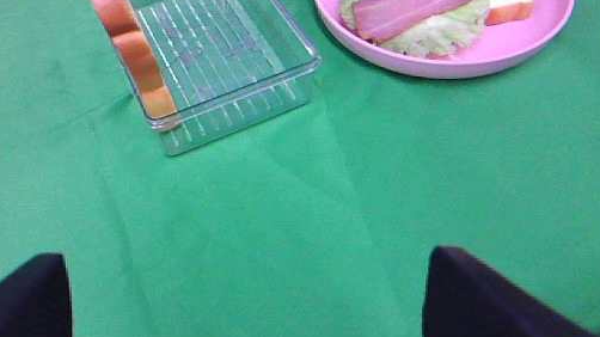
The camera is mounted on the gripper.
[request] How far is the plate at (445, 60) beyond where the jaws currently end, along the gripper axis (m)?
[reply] About 0.359 m.
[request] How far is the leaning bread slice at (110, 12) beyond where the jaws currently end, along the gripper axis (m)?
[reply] About 0.266 m.
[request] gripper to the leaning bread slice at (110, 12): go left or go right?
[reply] left
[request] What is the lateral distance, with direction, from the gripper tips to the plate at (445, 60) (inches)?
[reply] From here, 6.5 in right.
